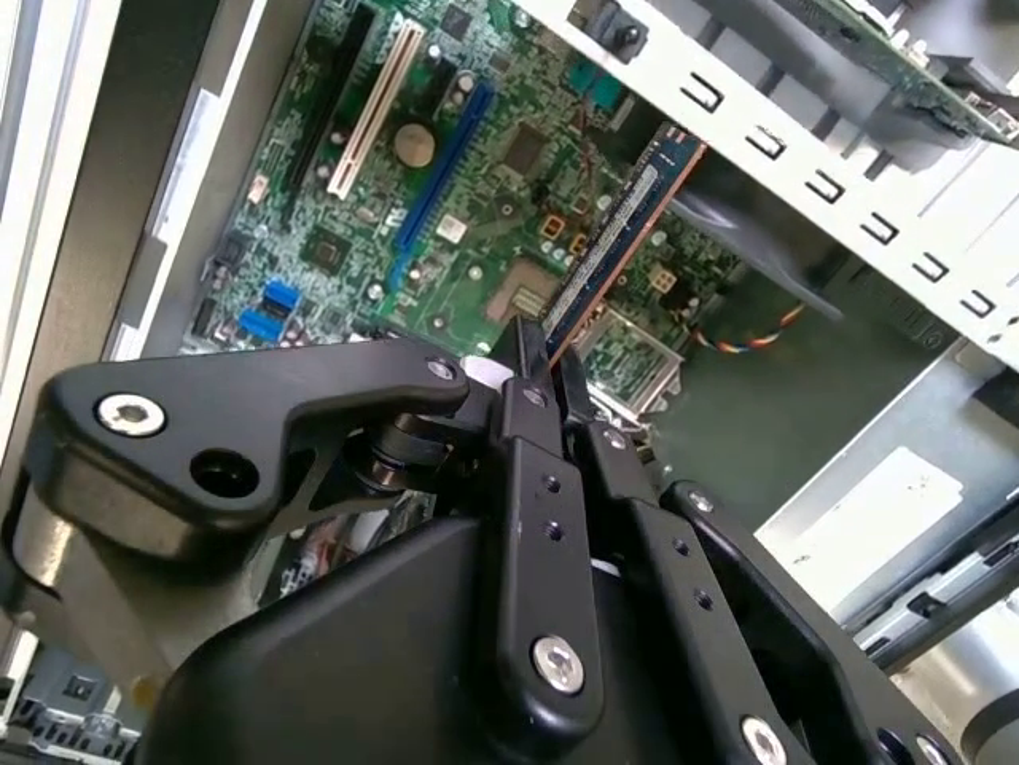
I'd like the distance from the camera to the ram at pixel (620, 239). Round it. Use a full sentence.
From the lens, the ram at pixel (620, 239) is about 0.14 meters away.

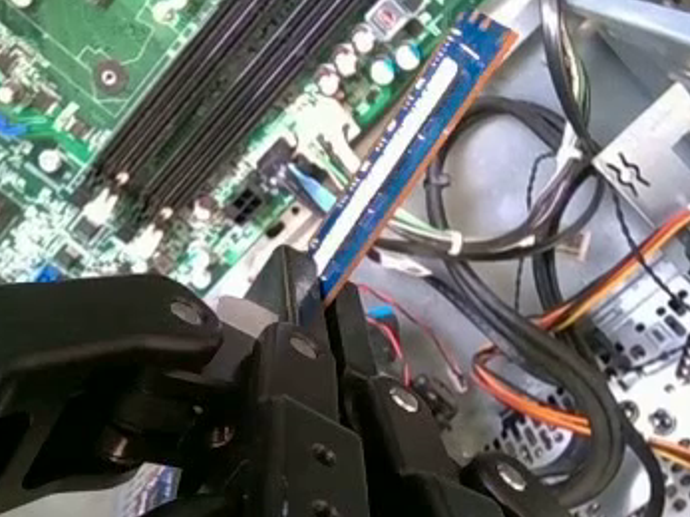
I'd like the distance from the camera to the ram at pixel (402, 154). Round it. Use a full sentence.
From the lens, the ram at pixel (402, 154) is about 0.16 meters away.

